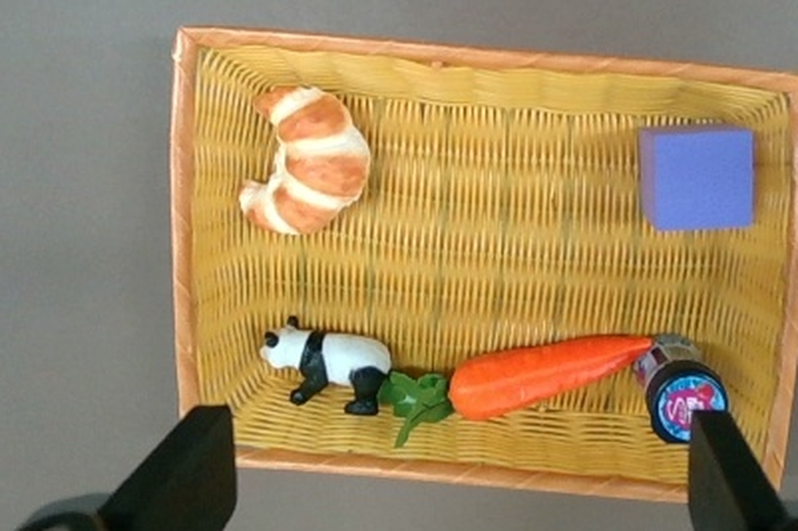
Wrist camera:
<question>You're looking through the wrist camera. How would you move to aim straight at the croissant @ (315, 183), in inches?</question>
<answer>4.5 inches left and 0.8 inches up</answer>
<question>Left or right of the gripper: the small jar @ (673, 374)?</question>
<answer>right</answer>
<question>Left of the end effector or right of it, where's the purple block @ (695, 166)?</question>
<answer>right</answer>
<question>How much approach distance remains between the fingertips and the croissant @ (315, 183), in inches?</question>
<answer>12.9 inches</answer>
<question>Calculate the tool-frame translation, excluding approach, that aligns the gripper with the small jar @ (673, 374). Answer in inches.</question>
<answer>4.3 inches right and 3.7 inches down</answer>
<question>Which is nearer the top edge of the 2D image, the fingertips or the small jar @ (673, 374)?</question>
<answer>the small jar @ (673, 374)</answer>
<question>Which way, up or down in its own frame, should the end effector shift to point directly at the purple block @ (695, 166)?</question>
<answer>up</answer>
